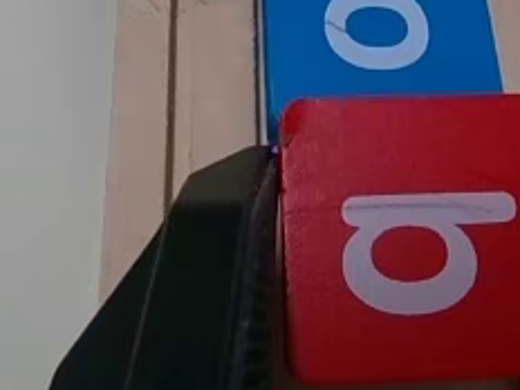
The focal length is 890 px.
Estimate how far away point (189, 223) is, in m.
0.080
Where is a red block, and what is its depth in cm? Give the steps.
Pixel: (424, 258)
Edges: (422, 99), (432, 379)
Size in pixels = √((432 - 422)² + (379 - 99)²) = 280 px
Physical size ≈ 2.9 cm
Depth = focal length × physical size / size in pixels = 890 × 2.9 / 280 = 9.2 cm
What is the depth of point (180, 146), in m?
0.112
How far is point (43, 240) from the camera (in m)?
0.114
